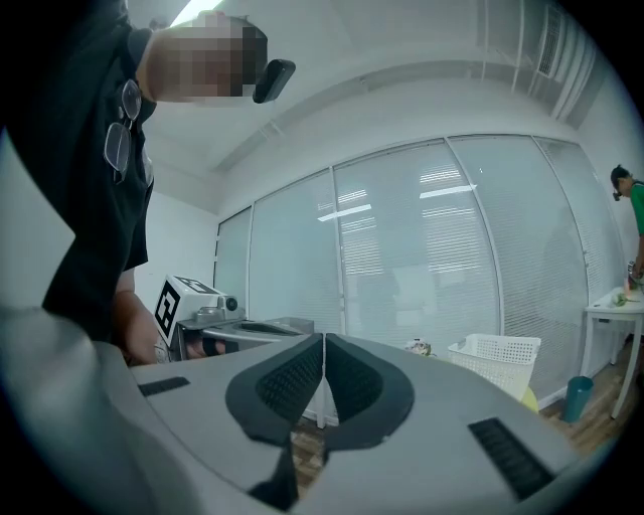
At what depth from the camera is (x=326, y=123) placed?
5.087ft

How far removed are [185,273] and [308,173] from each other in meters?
2.148

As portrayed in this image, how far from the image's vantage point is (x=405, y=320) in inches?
35.23

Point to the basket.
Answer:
(494, 357)

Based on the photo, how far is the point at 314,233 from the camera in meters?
1.325

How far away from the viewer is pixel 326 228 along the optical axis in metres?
1.277

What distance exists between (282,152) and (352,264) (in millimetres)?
1813

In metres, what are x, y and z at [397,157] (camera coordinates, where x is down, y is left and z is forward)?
(-0.857, -0.647, 1.103)

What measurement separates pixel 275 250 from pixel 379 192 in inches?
43.80

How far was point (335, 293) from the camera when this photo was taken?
44.73 inches

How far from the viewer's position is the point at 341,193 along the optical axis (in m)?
1.278

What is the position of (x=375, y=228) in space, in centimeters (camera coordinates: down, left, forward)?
(-20.7, -39.5, 109.5)

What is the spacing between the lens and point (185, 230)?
6.031ft

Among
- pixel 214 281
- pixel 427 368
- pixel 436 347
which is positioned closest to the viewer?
pixel 427 368

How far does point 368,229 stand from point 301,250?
0.610m

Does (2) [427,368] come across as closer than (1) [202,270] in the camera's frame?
Yes

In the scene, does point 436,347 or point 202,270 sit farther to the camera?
point 202,270

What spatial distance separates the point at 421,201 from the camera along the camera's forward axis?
3.185ft
